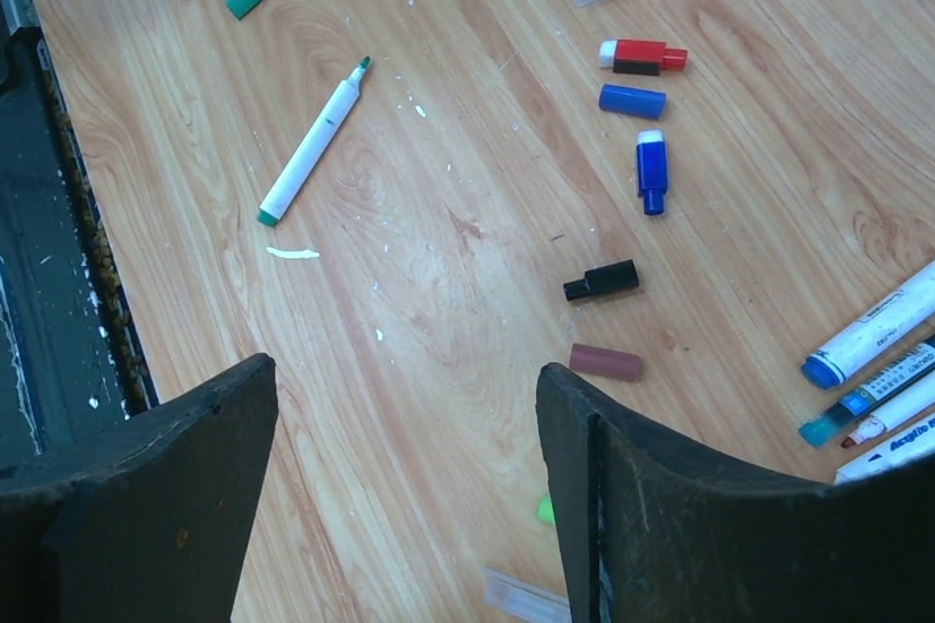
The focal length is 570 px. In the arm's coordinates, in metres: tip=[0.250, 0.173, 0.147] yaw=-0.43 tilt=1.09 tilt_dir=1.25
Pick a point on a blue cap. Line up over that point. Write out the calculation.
Blue cap: pixel (632, 102)
Where the gripper would land: (479, 394)
Error right in the picture ≈ 0.081 m
Error up in the picture ≈ 0.138 m
Picture right, in the arm's axes = (cos(yaw), sin(yaw)) = (cos(-0.43), sin(-0.43)) = (0.909, -0.417)
Picture up, in the arm's axes = (-sin(yaw), cos(yaw)) = (0.417, 0.909)
Move = error right × picture right + error up × picture up = 0.081 × (0.909, -0.417) + 0.138 × (0.417, 0.909) = (0.131, 0.092) m
Target = tip + move = (0.250, 0.173) + (0.131, 0.092) = (0.381, 0.265) m
Length of the move = √(0.131² + 0.092²) = 0.160 m
Lined up before the move (within 0.02 m)? 0.160 ≥ 0.02, so no
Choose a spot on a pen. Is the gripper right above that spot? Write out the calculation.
Pen: pixel (319, 136)
Where the gripper would land: (479, 394)
Error right in the picture ≈ -0.086 m
Error up in the picture ≈ 0.144 m
Picture right, in the arm's axes = (cos(yaw), sin(yaw)) = (cos(-0.43), sin(-0.43)) = (0.909, -0.417)
Picture up, in the arm's axes = (-sin(yaw), cos(yaw)) = (0.417, 0.909)
Move = error right × picture right + error up × picture up = -0.086 × (0.909, -0.417) + 0.144 × (0.417, 0.909) = (-0.018, 0.167) m
Target = tip + move = (0.250, 0.173) + (-0.018, 0.167) = (0.232, 0.340) m
Length of the move = √((-0.018)² + 0.167²) = 0.168 m
Lined up (within 0.02 m)? 0.168 ≥ 0.02, so no
